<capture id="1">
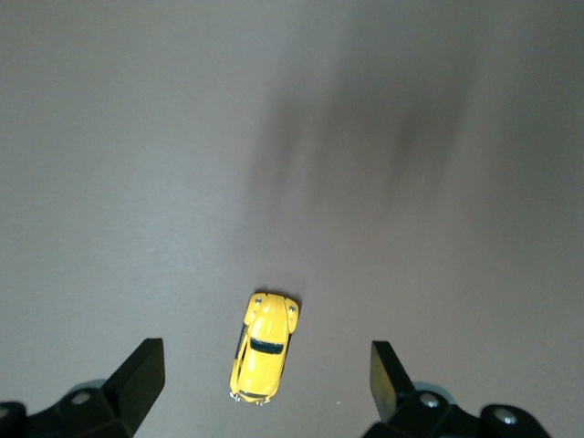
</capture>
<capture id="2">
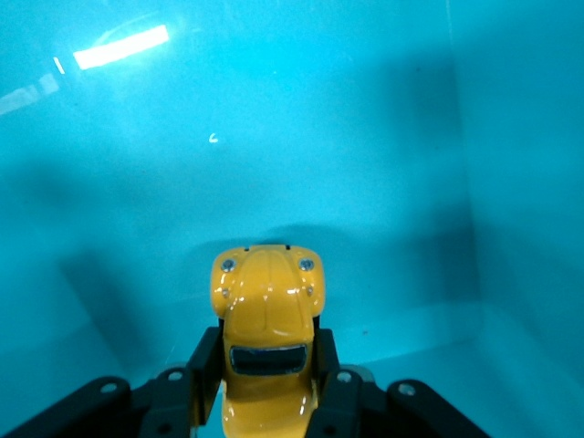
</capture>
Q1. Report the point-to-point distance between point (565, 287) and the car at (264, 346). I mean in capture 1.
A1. 301 mm.

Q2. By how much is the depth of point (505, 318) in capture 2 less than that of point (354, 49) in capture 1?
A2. 124 mm.

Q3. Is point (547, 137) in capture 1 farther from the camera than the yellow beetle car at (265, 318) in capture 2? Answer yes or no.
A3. Yes.

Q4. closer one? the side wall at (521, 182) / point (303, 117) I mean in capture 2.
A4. The side wall at (521, 182).

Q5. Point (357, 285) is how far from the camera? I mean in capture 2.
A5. 199 mm.

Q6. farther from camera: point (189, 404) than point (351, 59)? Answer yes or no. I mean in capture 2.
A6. No.

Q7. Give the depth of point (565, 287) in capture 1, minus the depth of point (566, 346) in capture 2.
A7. 216 mm.

